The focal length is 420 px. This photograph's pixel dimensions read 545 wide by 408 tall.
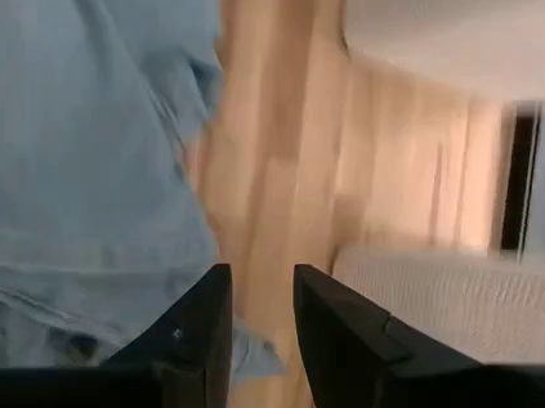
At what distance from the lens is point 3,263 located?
187 mm

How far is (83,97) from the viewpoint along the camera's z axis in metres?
0.208

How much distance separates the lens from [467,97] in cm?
46.2

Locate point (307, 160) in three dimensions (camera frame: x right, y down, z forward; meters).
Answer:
(0.028, -0.036, 0.354)

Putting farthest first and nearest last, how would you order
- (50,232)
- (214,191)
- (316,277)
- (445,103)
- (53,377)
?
(445,103), (214,191), (50,232), (316,277), (53,377)

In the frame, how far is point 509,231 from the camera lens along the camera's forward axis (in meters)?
0.525

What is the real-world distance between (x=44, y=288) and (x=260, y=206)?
173mm

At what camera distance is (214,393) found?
0.070 m

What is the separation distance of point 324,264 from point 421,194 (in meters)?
0.135

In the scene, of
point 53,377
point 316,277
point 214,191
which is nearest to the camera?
point 53,377

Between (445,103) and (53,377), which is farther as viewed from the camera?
(445,103)

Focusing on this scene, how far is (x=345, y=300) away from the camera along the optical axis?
85mm

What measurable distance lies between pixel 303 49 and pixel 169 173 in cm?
17.2

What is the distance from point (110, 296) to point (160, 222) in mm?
51

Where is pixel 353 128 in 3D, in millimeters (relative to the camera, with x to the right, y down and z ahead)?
(71, -67, 383)

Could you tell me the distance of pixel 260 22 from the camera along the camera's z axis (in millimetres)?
325

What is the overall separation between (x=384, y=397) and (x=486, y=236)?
0.494 m

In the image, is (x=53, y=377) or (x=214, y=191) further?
(x=214, y=191)

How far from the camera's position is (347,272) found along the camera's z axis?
36.9cm

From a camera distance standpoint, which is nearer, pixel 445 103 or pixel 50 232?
pixel 50 232

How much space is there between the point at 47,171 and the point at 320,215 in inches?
8.89

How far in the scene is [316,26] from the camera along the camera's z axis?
35.5 centimetres

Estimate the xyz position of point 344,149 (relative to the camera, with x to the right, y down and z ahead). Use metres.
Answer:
(0.062, -0.047, 0.378)
